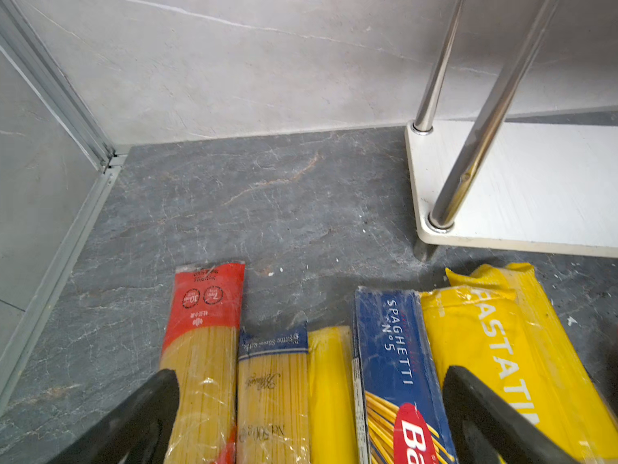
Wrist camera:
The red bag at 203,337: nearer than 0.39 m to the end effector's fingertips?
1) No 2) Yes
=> 2
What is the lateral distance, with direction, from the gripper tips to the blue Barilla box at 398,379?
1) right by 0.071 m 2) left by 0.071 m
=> 1
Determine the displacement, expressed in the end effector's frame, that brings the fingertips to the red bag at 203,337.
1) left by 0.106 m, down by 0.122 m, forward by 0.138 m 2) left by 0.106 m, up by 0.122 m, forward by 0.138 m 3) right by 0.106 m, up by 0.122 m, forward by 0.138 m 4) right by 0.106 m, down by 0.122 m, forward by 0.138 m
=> 1
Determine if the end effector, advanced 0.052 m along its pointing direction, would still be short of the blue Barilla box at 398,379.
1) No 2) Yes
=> 2
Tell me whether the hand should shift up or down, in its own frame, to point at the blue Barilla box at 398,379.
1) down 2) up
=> 1
